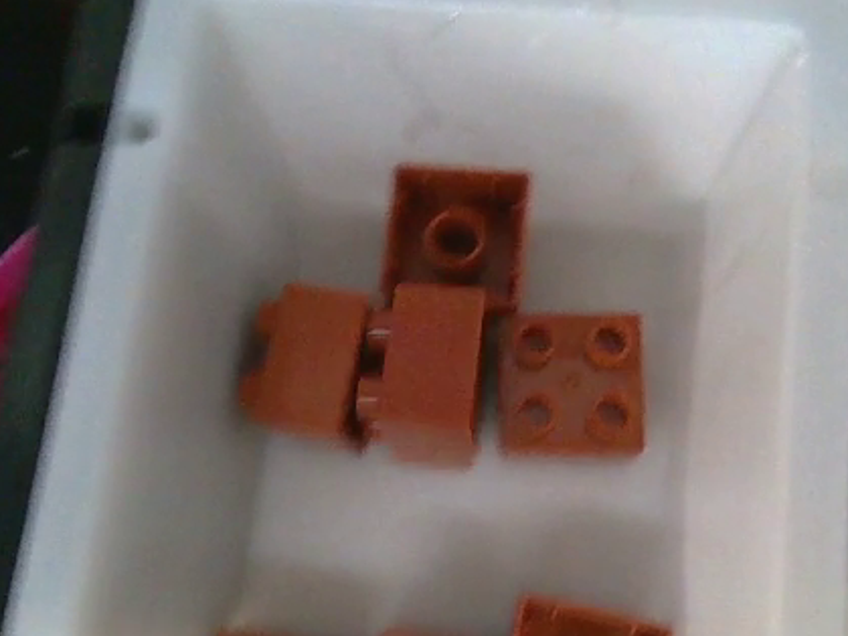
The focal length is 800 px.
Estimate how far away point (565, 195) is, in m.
0.18
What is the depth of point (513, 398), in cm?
17.5
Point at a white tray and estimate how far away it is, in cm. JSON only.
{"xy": [679, 114], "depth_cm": 14.9}
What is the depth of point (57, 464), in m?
0.12
